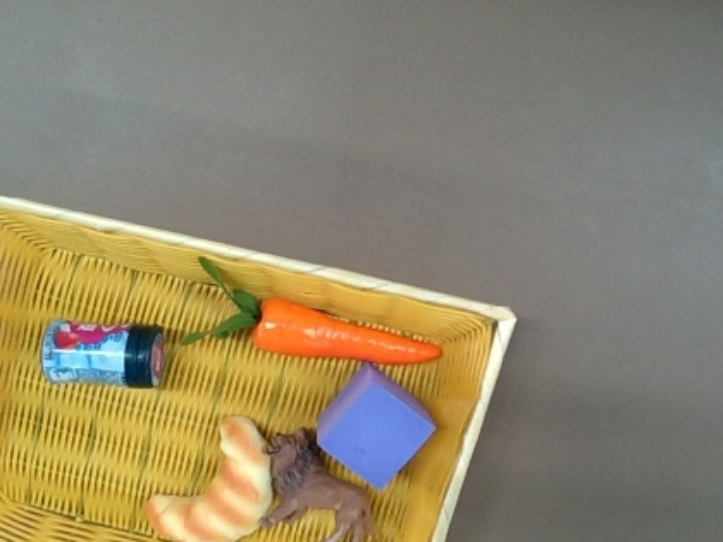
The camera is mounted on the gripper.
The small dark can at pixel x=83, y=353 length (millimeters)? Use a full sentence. Based on the photo, the length of the small dark can at pixel x=83, y=353 is estimated at 85 millimeters.
